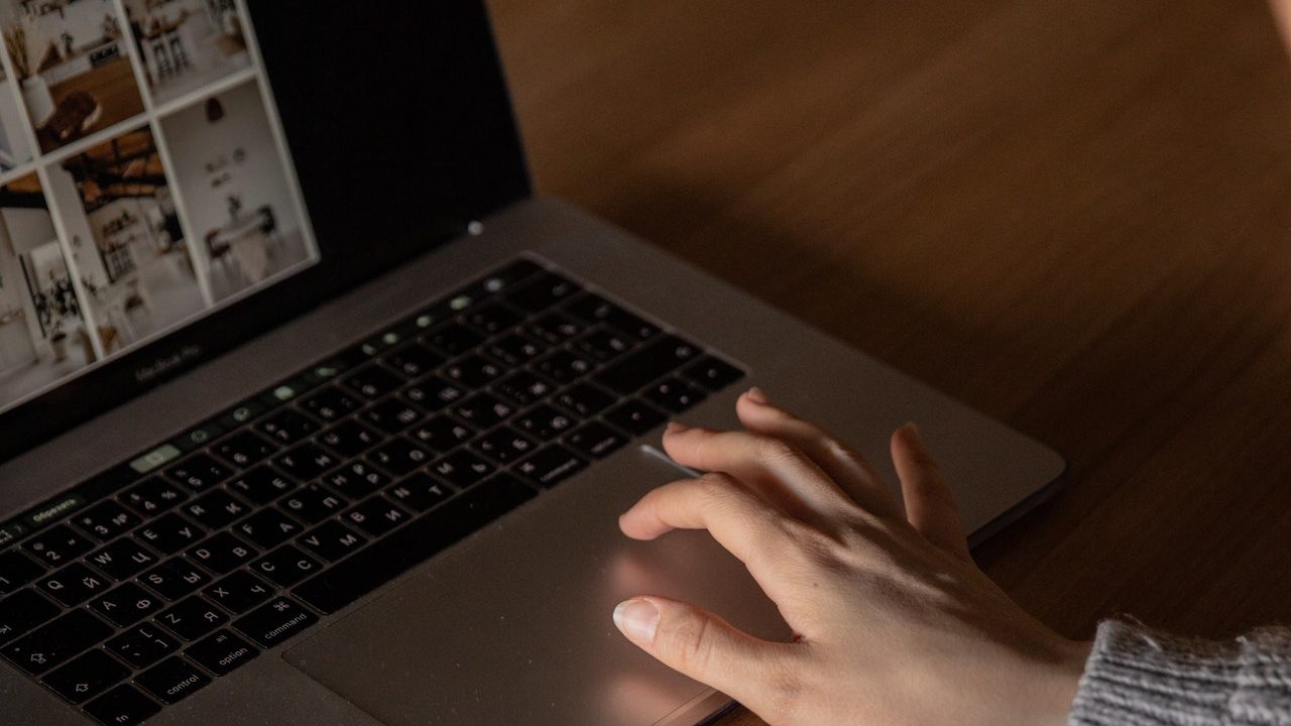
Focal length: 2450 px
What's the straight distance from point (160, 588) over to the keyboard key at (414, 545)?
8.5 cm.
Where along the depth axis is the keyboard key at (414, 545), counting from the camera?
82.6 cm.
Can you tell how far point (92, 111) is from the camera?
86.1 cm.
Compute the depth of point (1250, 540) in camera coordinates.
84.9 cm.
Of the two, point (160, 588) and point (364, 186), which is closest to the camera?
Point (160, 588).
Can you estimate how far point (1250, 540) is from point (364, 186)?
35.7 cm.
